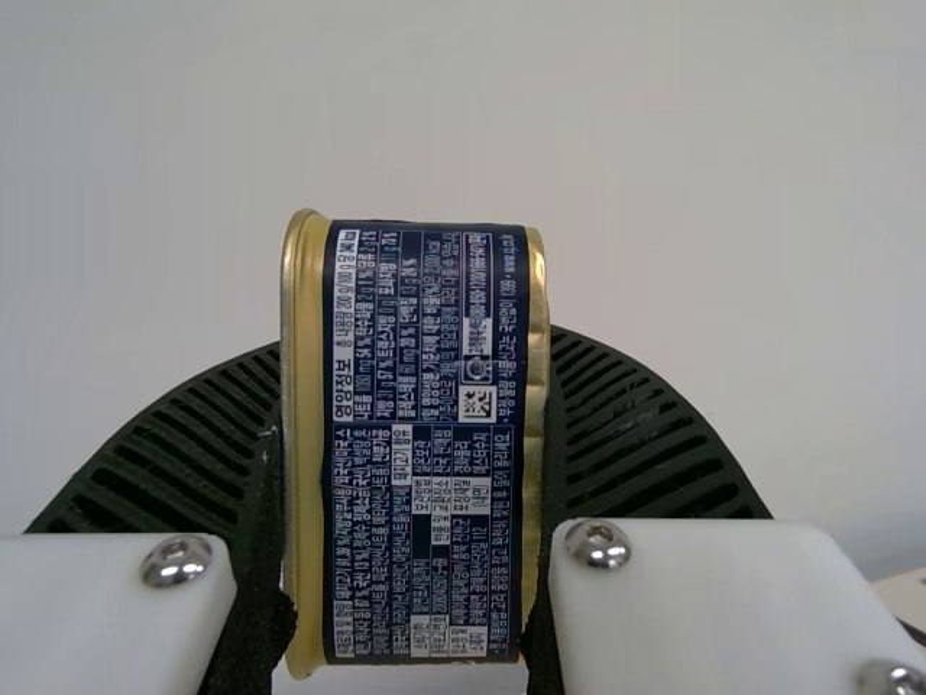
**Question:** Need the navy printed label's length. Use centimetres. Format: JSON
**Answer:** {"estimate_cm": 8.1}

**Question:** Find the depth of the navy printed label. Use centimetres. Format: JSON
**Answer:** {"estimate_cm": 9.9}

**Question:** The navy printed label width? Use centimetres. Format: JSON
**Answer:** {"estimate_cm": 3.5}

